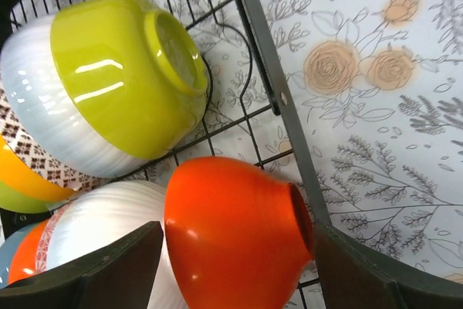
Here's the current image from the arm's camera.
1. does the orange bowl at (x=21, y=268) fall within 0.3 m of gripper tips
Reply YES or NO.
YES
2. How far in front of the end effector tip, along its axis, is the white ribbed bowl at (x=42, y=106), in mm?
67
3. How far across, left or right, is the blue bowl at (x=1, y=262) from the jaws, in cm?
left by 17.0
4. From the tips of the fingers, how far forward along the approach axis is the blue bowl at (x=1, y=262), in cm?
1.6
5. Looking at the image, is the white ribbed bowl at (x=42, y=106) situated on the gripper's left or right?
left
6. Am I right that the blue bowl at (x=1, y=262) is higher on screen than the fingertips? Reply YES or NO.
NO
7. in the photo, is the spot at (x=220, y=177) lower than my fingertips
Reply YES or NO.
NO
